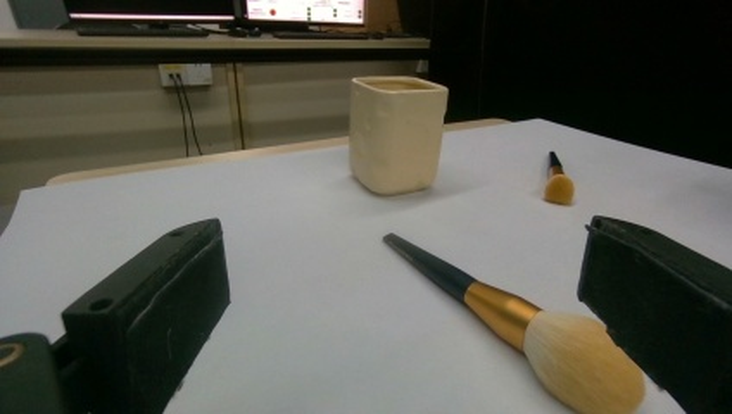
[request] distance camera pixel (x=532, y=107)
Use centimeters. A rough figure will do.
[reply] 134 cm.
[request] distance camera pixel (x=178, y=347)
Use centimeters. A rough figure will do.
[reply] 7 cm.
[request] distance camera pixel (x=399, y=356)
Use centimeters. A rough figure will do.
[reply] 21 cm.
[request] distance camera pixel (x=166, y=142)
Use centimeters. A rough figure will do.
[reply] 137 cm.
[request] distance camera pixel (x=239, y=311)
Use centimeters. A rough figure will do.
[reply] 24 cm.
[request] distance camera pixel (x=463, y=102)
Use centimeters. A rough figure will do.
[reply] 157 cm.
